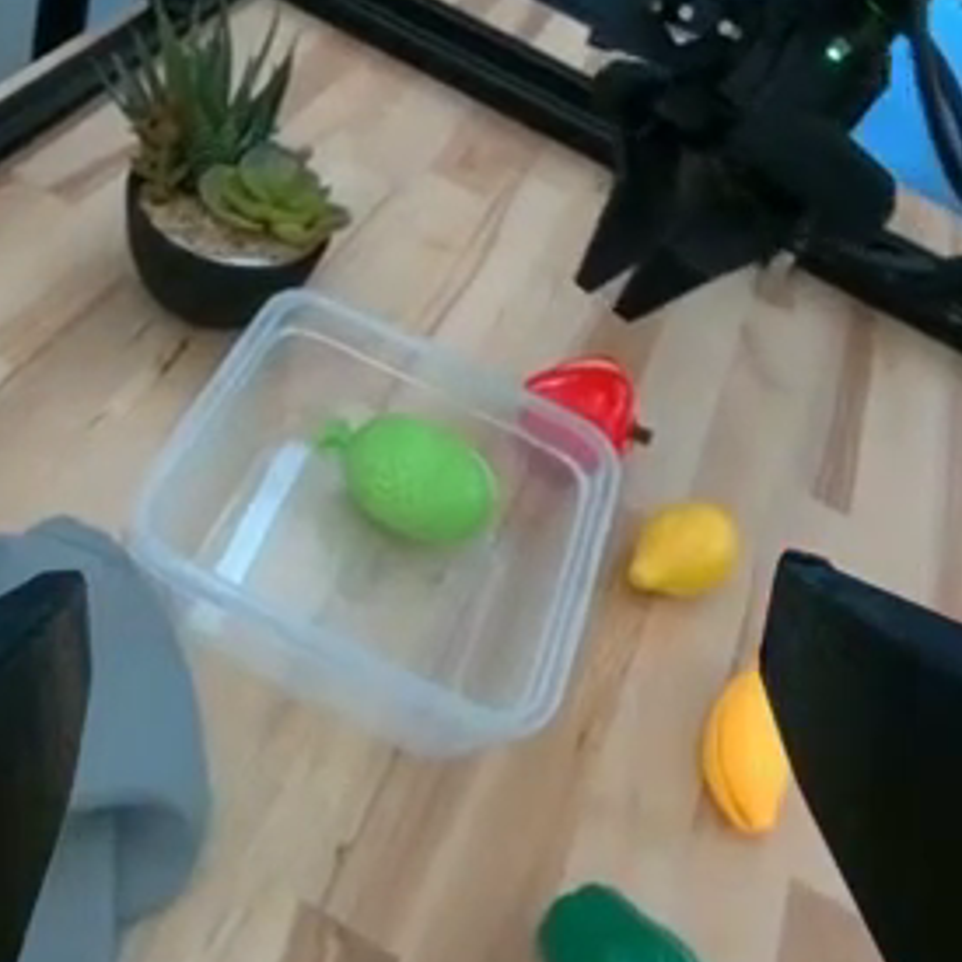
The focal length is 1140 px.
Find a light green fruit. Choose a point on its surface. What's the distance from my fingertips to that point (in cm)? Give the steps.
Where the fingertips would meet: pixel (420, 616), depth ≈ 11.0 cm
Light green fruit: pixel (418, 474), depth ≈ 48.7 cm
Forward = object depth - fingertip depth = 48.7 - 11.0 = 37.7 cm
Right of the fingertips ≈ 3.4 cm
Down from the fingertips ≈ 0.5 cm
Straight-line distance = √(forward² + right² + down²) = √(37.7² + 3.4² + 0.5²) = 37.9 cm
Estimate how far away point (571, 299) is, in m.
0.681
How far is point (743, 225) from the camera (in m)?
0.475
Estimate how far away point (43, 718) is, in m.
0.093
